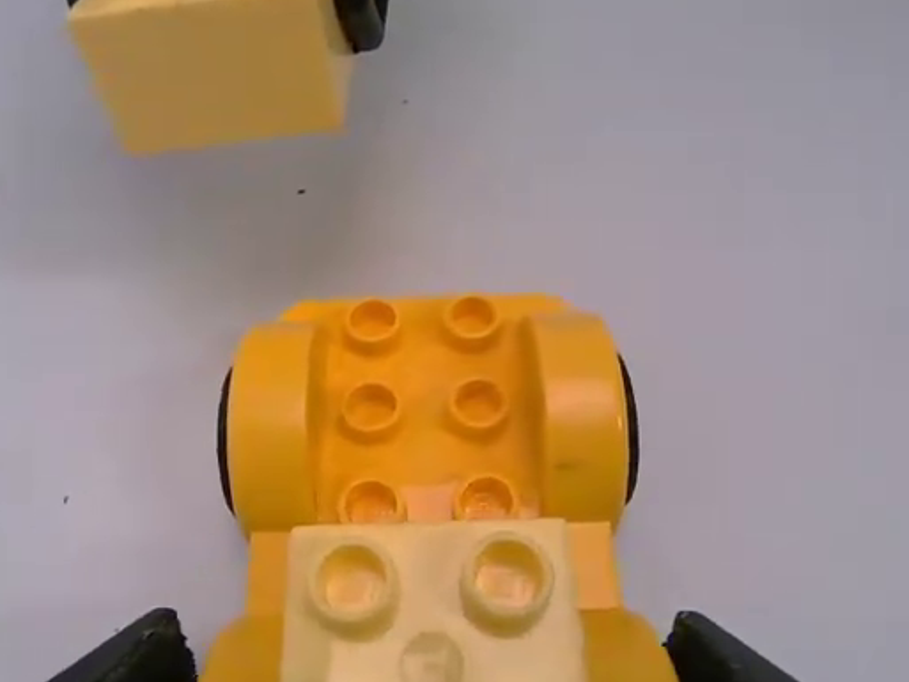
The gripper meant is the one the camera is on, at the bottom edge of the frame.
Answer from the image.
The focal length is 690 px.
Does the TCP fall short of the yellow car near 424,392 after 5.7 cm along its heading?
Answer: no
